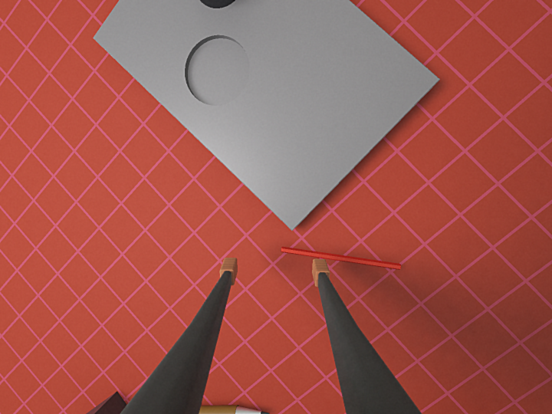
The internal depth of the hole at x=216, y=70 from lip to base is 0.004 m.
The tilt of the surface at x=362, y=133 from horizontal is 0 deg.
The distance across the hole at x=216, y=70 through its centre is 0.043 m.
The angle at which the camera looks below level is 80 deg.
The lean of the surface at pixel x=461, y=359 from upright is 90 deg.
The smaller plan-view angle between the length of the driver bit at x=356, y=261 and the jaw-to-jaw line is 5 deg.
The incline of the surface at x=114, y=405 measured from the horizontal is 90 deg.
